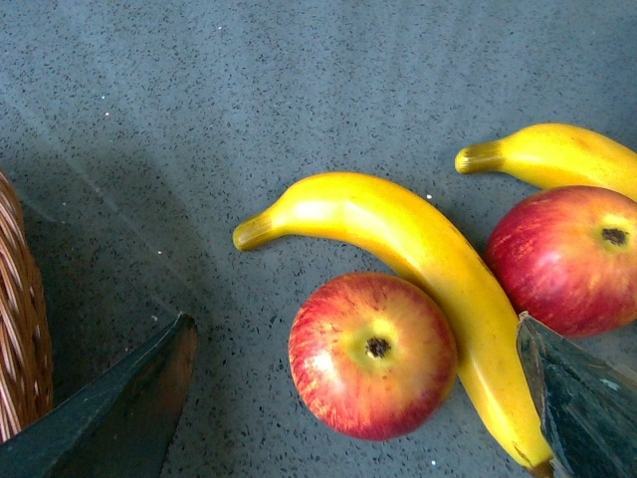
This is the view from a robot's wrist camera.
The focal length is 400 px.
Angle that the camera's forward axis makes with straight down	25 degrees
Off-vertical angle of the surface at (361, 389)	68 degrees
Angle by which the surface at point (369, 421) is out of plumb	36 degrees
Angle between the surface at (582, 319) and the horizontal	72 degrees
